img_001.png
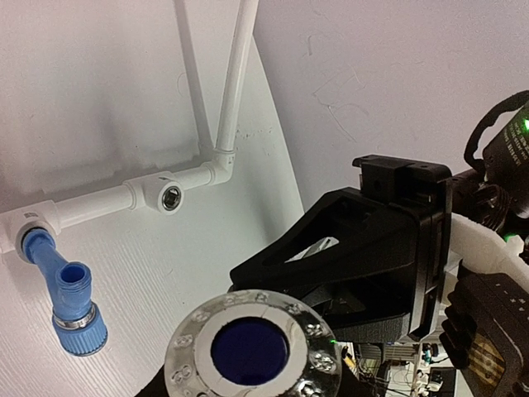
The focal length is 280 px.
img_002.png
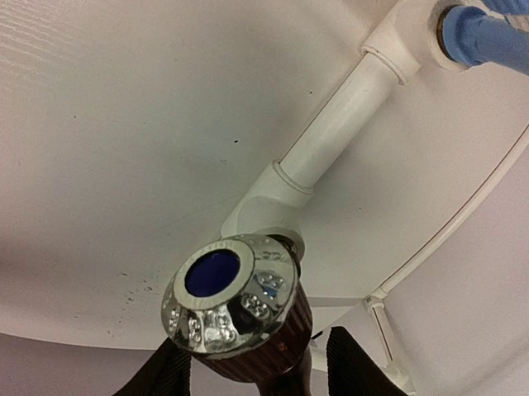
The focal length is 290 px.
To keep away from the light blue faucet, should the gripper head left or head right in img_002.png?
Left

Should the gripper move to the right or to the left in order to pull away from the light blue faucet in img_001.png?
Right

